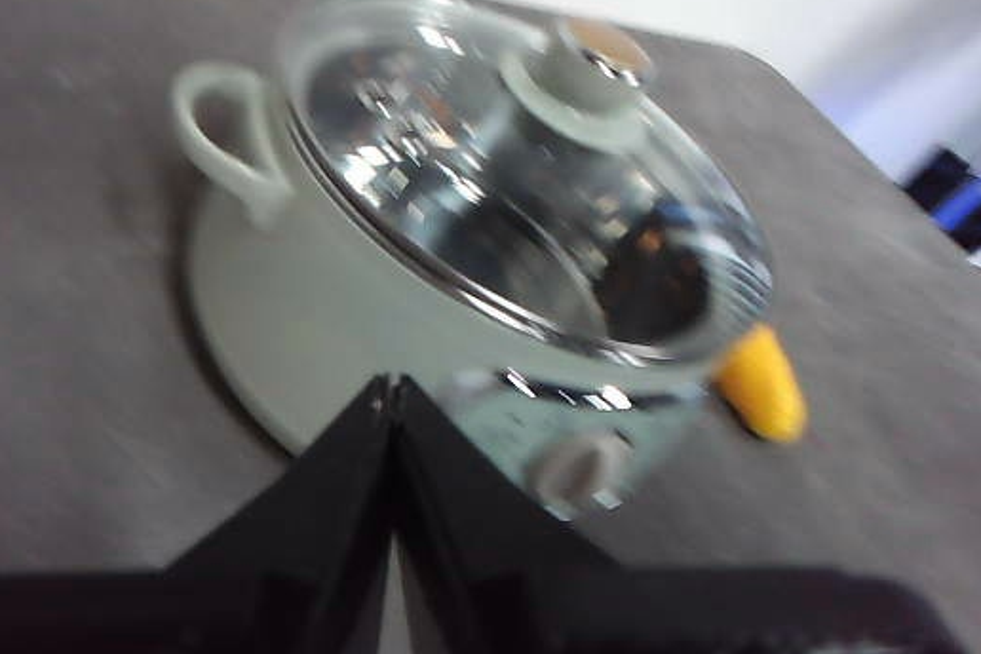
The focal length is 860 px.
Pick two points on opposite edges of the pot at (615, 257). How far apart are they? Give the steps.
Actual size ≈ 22.9 cm
Opposite edges: (212, 179), (758, 313)
Apparent size = √((758 − 212)² + (313 − 179)²) = 562 px
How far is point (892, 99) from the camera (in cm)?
130.9
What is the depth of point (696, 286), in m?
0.40
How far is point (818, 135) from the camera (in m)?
1.01
